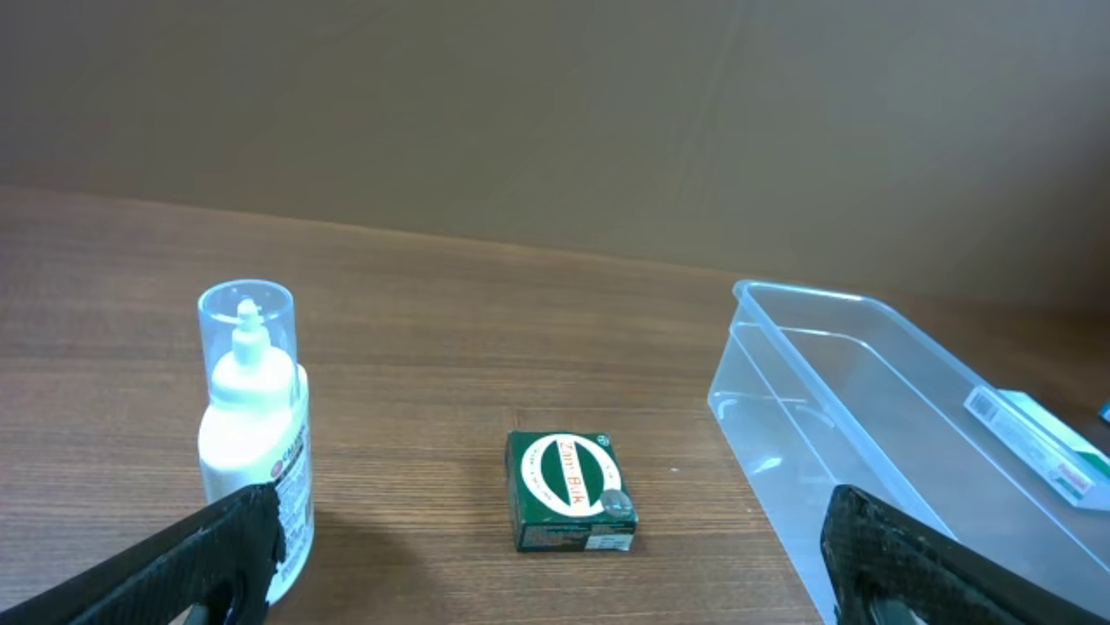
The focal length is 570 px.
Horizontal move in the image needed to bring the bottle to the small green box at (573, 511): right.
Measured against the bottle, the container at (927, 457) falls to the right in the image.
the bottle is the destination; in depth from the camera, the container at (927, 457) goes closer
